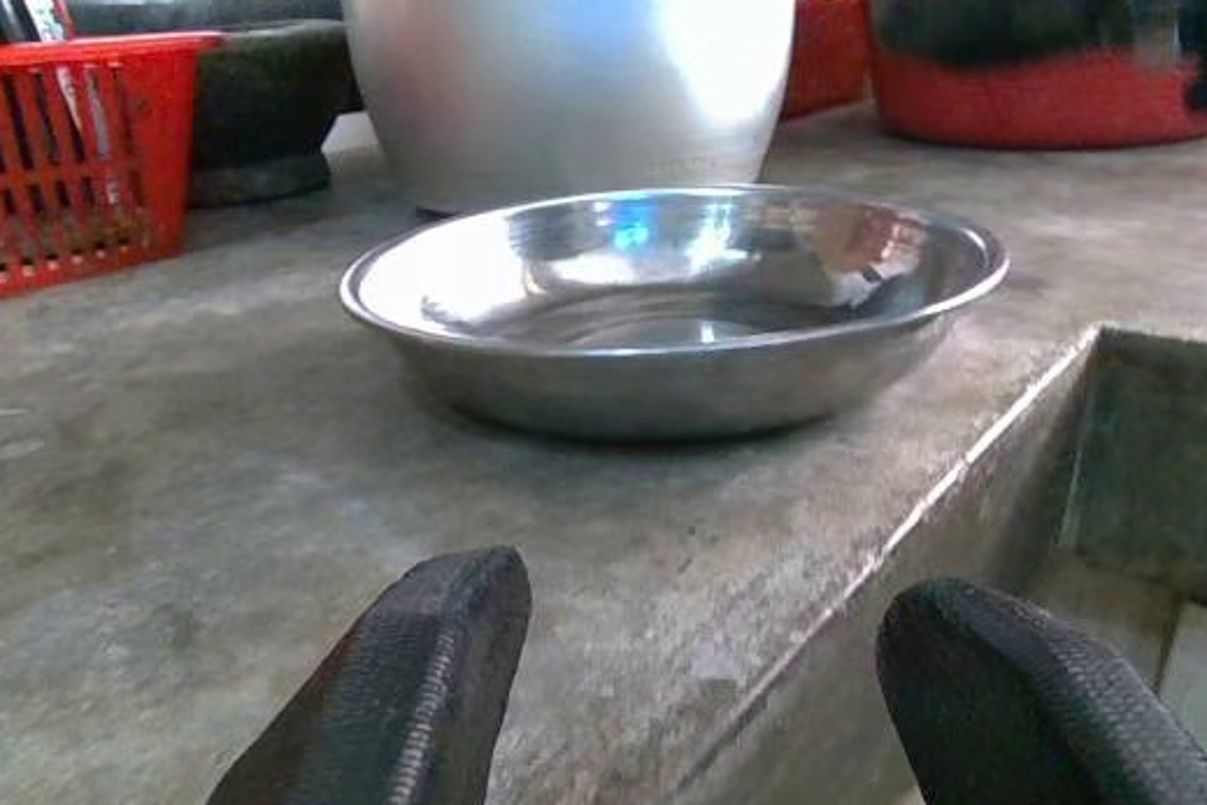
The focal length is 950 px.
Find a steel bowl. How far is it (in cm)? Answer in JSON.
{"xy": [724, 308], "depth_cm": 28.5}
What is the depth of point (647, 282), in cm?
30.1
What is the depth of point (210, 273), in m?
0.38
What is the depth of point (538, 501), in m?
0.19
